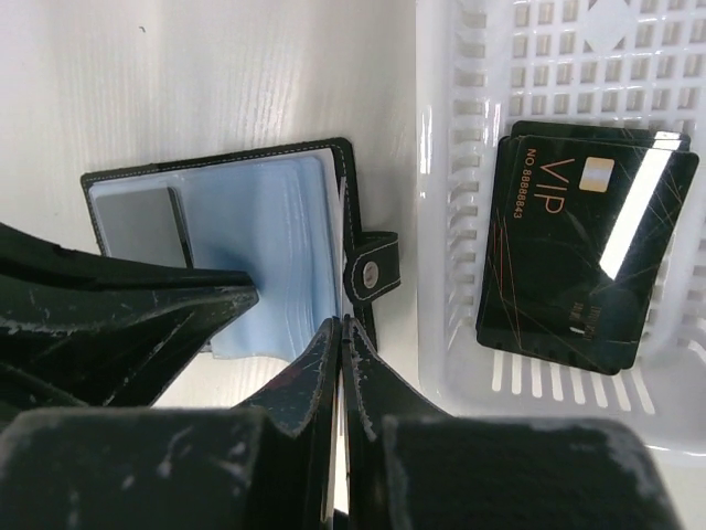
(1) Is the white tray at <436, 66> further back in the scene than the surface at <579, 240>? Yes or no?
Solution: No.
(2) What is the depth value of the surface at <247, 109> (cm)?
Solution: 19.3
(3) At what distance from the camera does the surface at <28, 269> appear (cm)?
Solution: 13.4
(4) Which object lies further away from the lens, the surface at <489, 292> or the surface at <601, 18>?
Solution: surface at <489, 292>
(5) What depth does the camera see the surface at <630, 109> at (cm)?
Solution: 14.3
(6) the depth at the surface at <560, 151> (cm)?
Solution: 14.6
